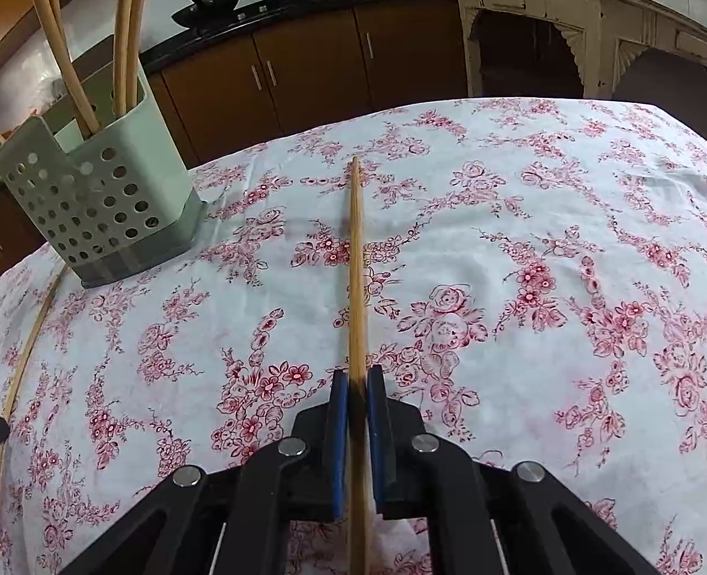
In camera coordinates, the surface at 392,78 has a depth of 1.16 m.
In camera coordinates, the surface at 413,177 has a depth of 0.22 m.
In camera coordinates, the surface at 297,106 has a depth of 1.19 m.
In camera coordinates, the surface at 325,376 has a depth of 0.14 m.
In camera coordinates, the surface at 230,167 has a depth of 0.29 m.
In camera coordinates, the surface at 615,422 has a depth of 0.09 m.
